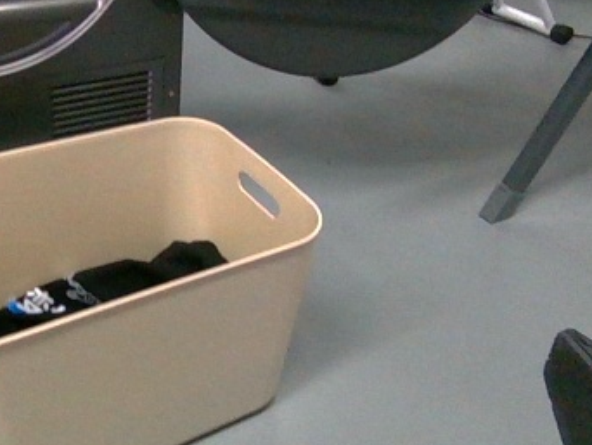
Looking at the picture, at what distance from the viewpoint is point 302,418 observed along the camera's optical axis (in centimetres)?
75.4

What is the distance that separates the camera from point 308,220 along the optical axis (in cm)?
67.1

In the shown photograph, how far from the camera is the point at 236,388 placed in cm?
69.0

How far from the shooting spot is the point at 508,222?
120.1cm

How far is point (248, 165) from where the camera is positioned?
2.490ft

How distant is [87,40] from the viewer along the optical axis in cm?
93.2

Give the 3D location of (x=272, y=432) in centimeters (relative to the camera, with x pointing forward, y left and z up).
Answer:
(73.3, 2.6, -22.1)

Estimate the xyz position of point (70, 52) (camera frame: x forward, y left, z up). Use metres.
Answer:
(0.925, 0.313, 0.236)

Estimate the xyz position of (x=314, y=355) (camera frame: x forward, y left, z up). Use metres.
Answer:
(0.845, -0.020, -0.160)

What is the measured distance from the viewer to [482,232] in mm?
1159

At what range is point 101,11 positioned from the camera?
3.035ft

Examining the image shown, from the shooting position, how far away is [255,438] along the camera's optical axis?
0.719 metres
